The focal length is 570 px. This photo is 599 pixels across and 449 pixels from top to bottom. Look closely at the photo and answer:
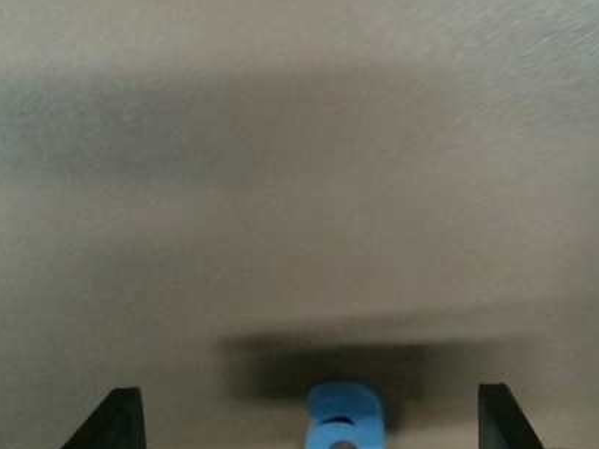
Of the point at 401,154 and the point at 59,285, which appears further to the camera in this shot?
the point at 59,285

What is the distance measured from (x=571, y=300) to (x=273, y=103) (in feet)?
0.340

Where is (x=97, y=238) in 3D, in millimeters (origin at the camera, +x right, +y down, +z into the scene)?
(-59, 4, 174)

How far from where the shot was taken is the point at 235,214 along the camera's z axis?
0.167 meters

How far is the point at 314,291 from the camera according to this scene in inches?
6.71

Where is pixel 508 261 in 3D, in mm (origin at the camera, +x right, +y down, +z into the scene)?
(61, 11, 161)

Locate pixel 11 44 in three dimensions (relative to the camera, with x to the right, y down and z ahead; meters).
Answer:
(-0.080, -0.051, 0.162)

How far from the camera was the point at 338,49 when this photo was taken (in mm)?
152

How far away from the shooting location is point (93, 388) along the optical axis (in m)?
0.186

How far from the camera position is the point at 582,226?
0.513ft

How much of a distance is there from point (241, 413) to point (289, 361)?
24mm

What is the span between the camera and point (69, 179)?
0.170 m

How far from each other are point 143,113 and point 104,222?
3.4 cm

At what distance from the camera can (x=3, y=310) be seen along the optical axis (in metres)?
0.183

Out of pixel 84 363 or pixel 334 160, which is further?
pixel 84 363

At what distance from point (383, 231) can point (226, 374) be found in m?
0.066

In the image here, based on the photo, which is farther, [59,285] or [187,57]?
[59,285]

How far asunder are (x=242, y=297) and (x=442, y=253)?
0.060 metres

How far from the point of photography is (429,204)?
0.160 metres

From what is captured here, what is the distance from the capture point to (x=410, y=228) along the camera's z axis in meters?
0.162

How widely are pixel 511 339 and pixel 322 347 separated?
0.186ft
